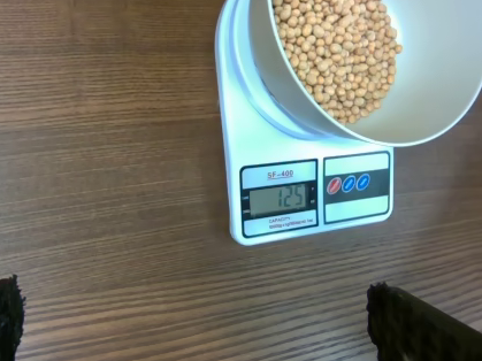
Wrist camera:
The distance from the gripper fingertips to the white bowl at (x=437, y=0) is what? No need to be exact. The gap is 29 centimetres.
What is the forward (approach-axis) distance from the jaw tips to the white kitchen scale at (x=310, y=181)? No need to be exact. That'd be 19 centimetres.
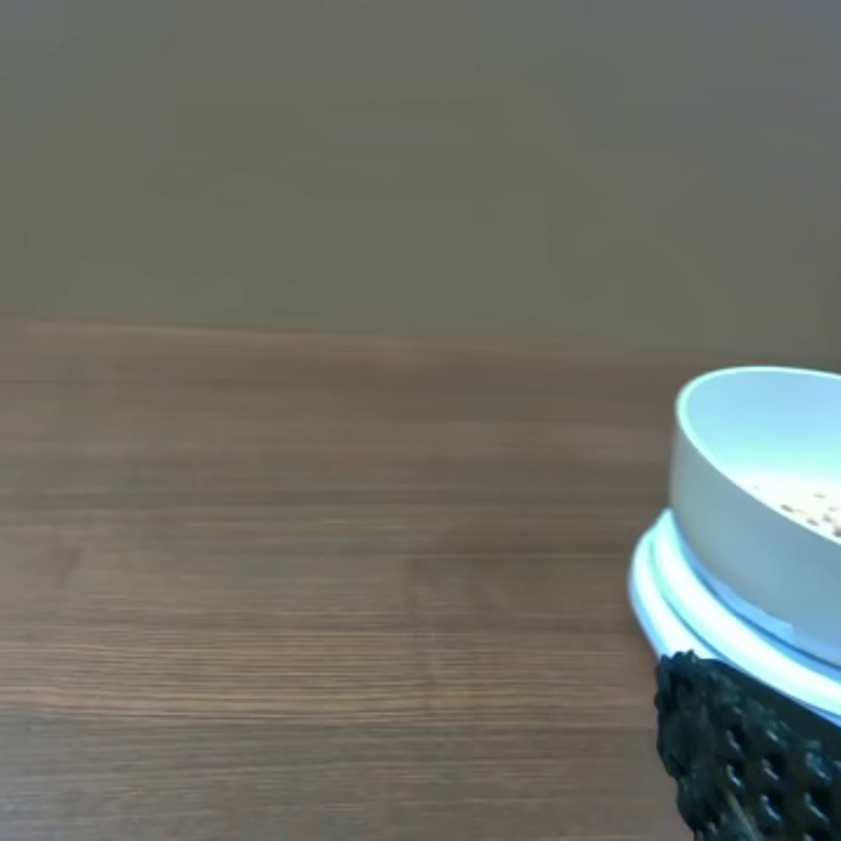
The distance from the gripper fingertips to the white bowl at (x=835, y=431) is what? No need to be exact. The gap is 38 centimetres.
